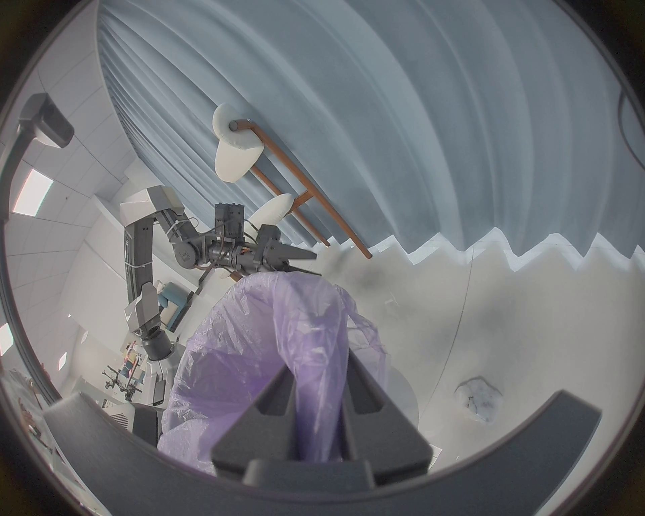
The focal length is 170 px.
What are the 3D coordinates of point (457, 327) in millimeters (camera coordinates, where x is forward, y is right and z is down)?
(363, 356, 179)

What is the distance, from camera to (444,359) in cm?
33.8

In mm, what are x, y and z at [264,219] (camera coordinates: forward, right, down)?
(503, -172, -116)

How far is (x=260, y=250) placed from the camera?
273mm

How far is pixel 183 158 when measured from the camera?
98.3cm

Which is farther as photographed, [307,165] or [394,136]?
[307,165]

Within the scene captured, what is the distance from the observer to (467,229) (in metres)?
0.384

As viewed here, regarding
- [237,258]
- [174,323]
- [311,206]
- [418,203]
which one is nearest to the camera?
[237,258]

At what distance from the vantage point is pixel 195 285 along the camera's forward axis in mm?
2924

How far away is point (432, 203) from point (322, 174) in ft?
1.203

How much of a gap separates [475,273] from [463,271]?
1.56 inches

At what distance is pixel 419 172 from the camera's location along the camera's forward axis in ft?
1.363

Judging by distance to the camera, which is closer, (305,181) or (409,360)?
(409,360)

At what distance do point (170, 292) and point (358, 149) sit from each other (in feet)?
12.146

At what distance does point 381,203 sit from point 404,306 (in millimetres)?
326

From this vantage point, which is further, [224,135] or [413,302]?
[413,302]

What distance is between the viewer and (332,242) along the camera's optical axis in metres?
1.024

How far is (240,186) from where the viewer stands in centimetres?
89.1

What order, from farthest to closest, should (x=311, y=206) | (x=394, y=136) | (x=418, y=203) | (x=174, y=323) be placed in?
(x=174, y=323) → (x=311, y=206) → (x=418, y=203) → (x=394, y=136)

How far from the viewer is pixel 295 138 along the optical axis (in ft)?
1.564

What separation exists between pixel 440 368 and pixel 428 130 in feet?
1.740

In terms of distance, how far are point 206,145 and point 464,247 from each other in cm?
121.3

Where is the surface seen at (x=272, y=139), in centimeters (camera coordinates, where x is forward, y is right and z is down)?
(47.3, -15.3, -37.5)
